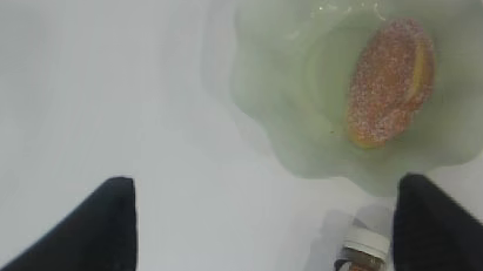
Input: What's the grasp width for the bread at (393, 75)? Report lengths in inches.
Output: The bread at (393, 75): about 2.3 in.
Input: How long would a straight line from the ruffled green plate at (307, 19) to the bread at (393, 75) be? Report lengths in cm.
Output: It's about 10.7 cm.
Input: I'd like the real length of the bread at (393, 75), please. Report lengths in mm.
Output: 110 mm, roughly.
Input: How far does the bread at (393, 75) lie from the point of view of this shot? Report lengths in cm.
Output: 44.5 cm or so.
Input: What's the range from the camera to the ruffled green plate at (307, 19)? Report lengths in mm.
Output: I'd estimate 519 mm.
